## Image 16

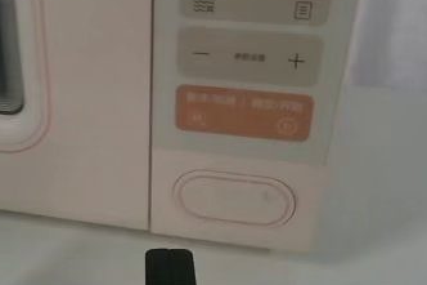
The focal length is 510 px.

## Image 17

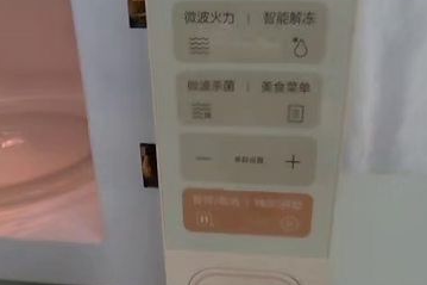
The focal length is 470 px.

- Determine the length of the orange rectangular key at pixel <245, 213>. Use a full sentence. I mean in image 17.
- Based on the photo, the length of the orange rectangular key at pixel <245, 213> is estimated at 5.9 centimetres.
